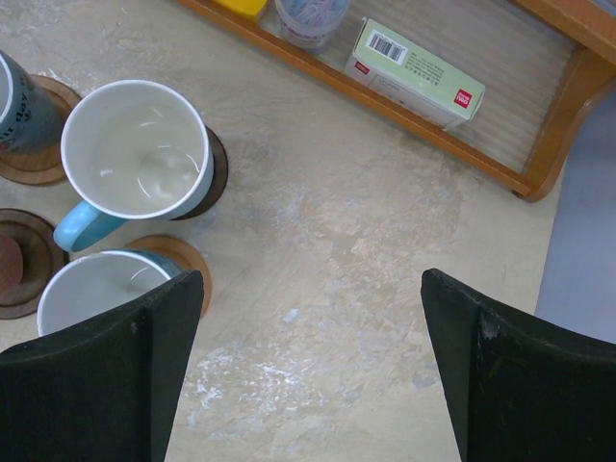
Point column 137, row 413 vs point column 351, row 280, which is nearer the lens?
point column 137, row 413
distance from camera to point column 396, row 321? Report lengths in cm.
36.3 centimeters
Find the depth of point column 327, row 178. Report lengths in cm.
35.2 centimeters
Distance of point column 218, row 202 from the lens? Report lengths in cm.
33.6 centimeters
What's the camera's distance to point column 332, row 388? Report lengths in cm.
35.3 centimeters
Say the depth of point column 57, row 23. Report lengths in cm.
31.4 centimeters
